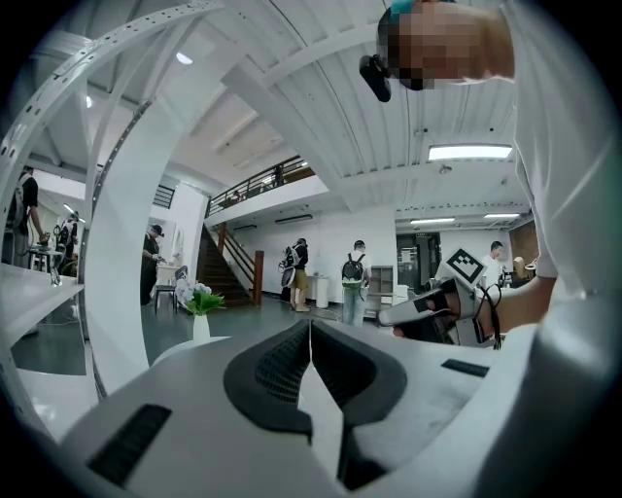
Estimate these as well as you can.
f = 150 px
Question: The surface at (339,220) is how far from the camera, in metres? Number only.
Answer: 3.781

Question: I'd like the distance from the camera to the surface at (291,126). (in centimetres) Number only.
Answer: 132.7

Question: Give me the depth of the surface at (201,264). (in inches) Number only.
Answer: 84.9

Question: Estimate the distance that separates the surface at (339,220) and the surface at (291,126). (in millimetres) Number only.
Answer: 2707

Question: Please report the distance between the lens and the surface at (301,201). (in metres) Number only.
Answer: 3.117

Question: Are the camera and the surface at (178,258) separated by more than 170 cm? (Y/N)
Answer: Y

